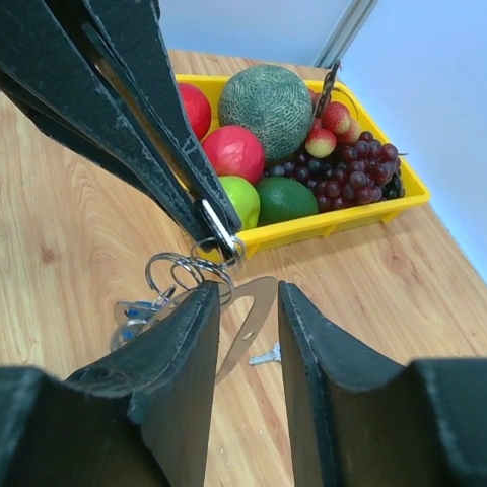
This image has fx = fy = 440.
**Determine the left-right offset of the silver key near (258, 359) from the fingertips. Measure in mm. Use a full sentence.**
Seen from the wrist camera, the silver key near (258, 359) is offset from the fingertips by 11 mm right.

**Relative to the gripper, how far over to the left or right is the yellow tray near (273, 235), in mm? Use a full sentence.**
Measured left/right from the fingertips, the yellow tray near (273, 235) sits 27 mm right.

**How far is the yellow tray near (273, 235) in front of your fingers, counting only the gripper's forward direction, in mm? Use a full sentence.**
Depth-wise, along the approach, the yellow tray near (273, 235) lies in front of the fingers by 209 mm.

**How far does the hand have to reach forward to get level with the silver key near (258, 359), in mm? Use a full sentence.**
The approach depth from the fingertips to the silver key near (258, 359) is about 102 mm.

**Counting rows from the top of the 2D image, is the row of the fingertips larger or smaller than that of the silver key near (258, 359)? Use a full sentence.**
The row number is smaller for the fingertips.

